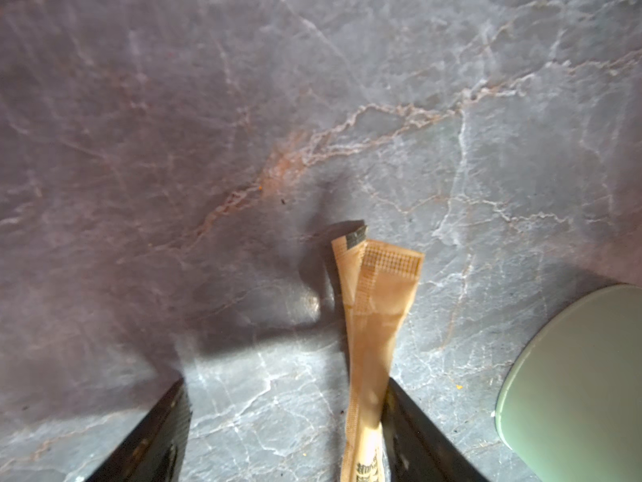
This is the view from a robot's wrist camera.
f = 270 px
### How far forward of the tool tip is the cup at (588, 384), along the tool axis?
1.1 centimetres forward.

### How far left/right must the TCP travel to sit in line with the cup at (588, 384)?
12.5 centimetres to the right, approximately.

